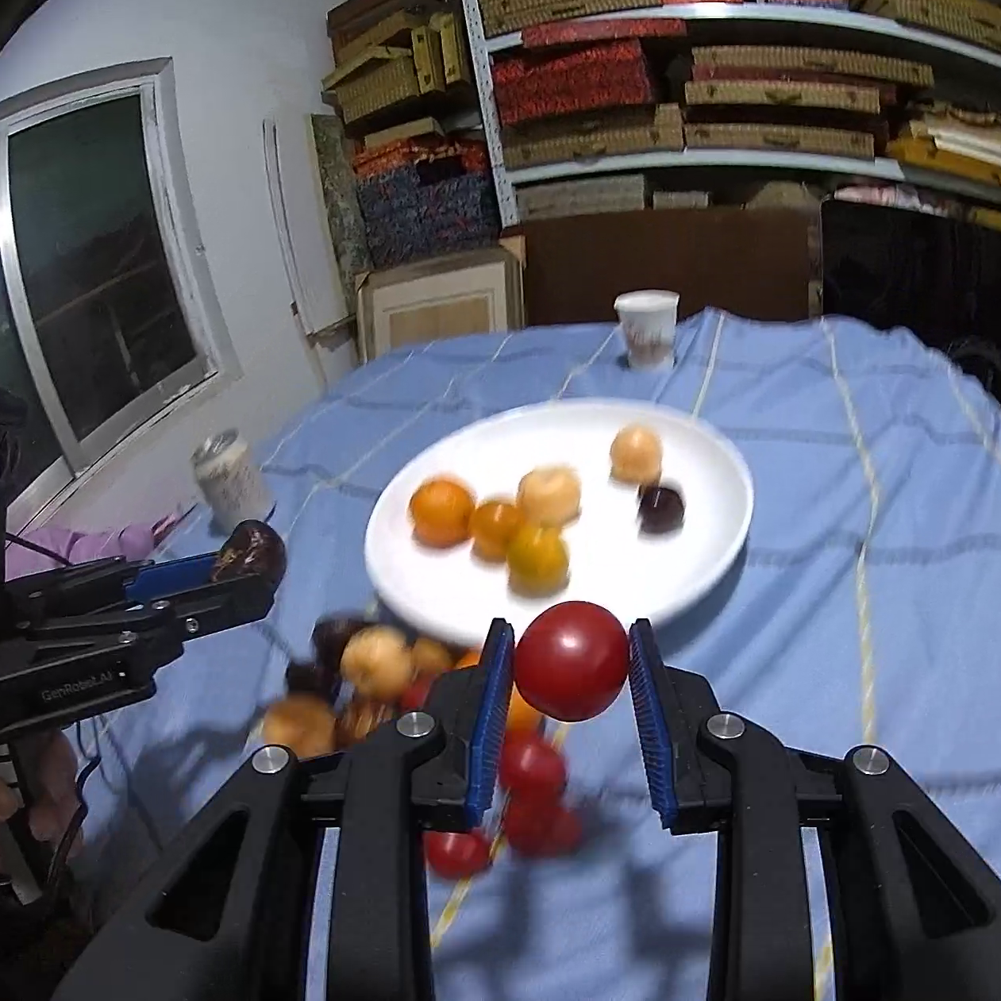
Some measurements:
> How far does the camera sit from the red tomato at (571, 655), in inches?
4.4in
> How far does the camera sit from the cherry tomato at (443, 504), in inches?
12.2in
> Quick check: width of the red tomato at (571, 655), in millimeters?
27mm
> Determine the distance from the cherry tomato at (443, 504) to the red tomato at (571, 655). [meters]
0.219m
